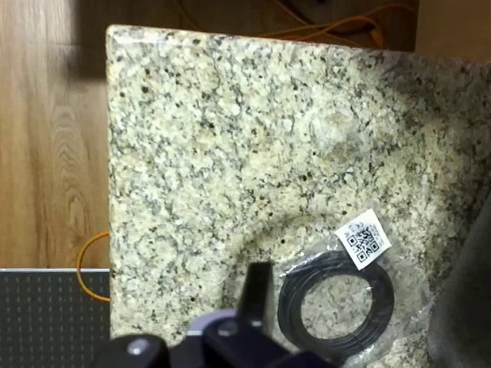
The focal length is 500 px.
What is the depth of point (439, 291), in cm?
60.2
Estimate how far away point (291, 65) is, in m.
0.515
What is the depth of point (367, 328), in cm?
58.9
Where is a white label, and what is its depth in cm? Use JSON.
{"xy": [362, 237], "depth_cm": 54.5}
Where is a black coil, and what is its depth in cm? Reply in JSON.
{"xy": [332, 264], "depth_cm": 54.2}
